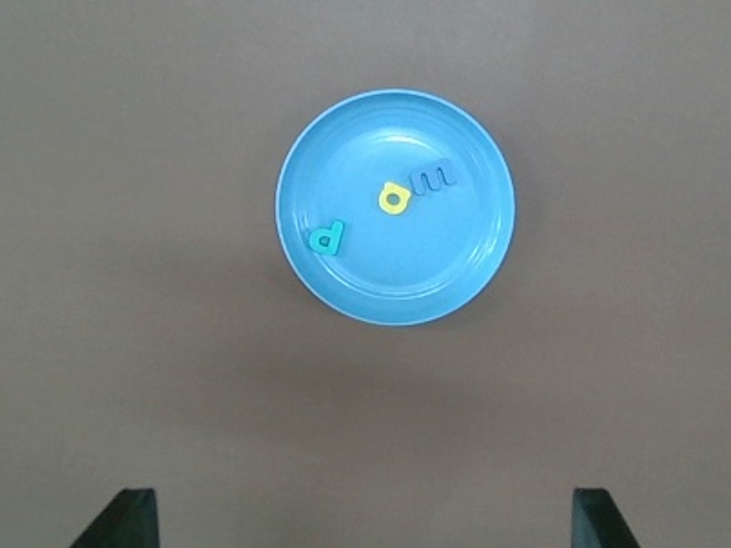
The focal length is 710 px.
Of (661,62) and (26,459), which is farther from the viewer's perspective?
(26,459)

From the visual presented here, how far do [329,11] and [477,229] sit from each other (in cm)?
21.9

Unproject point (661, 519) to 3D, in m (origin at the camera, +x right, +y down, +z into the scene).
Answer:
(0.281, 0.233, 0.659)

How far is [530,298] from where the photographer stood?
618 mm

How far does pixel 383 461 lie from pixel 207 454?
162mm

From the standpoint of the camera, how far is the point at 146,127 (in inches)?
23.64

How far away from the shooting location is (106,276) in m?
0.631

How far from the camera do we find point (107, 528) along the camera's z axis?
5.33 inches

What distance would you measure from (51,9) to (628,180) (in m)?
0.504

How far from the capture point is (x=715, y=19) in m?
0.557

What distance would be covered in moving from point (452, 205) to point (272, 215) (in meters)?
0.155

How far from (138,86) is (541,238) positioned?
0.366 metres

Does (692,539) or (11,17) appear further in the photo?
(692,539)

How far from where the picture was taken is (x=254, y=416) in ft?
2.144

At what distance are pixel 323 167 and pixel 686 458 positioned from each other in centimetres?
42.8

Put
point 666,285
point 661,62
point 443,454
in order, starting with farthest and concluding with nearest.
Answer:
point 443,454
point 666,285
point 661,62

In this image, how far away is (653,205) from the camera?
594 millimetres

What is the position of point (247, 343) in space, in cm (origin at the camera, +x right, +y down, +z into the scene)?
(-10.4, 6.1, 63.9)

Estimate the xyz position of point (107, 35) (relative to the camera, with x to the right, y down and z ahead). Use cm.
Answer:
(-21.3, -19.8, 58.5)

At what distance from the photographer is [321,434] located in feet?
2.147

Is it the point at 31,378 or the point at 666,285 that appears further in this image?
the point at 31,378

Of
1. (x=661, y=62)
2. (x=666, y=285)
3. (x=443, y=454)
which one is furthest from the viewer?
(x=443, y=454)

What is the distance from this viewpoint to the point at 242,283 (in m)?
0.627
